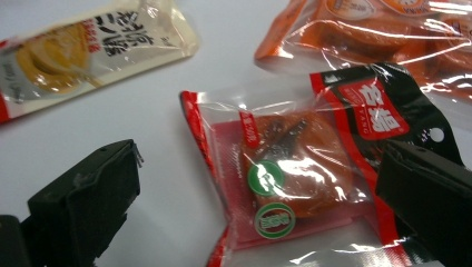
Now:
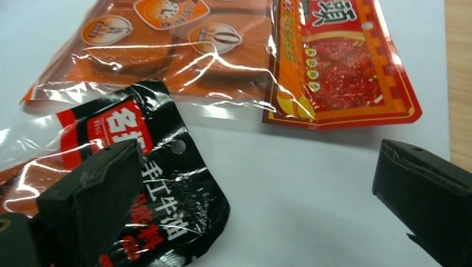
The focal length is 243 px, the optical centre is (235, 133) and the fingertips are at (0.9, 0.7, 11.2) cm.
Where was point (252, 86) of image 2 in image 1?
out of view
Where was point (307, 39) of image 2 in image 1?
out of view
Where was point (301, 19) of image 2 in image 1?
out of view
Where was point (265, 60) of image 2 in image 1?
out of view
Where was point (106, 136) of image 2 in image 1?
[364, 105]
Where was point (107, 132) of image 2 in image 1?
[364, 103]
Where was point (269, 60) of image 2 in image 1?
out of view
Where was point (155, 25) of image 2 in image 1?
[398, 9]
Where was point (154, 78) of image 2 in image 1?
[390, 62]
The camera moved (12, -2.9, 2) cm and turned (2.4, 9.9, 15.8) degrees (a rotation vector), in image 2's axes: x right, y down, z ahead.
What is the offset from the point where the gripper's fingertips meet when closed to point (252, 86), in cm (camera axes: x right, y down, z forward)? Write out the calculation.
In image 1: out of view, so can't triangulate
Depth ~ 16.4 cm
Right of the camera = (x - centre x) * depth / focal length = (252 - 235) * 16.4 / 243 = 1.1 cm
Down from the camera = (y - centre y) * depth / focal length = (86 - 133) * 16.4 / 243 = -3.2 cm
From the fingertips = (right, down, depth) - fingertips = (1.1, -3.2, 16.4) - (0.9, 0.7, 11.2) = (0.2, -3.9, 5.2) cm
Between the fingers? no
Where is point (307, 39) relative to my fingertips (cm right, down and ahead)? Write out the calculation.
In image 1: out of view, so can't triangulate
Depth ~ 18.9 cm
Right of the camera = (x - centre x) * depth / focal length = (307 - 235) * 18.9 / 243 = 5.6 cm
Down from the camera = (y - centre y) * depth / focal length = (39 - 133) * 18.9 / 243 = -7.3 cm
From the fingertips = (right, down, depth) - fingertips = (5.6, -7.3, 18.9) - (0.9, 0.7, 11.2) = (4.7, -8.0, 7.7) cm
Between the fingers? no
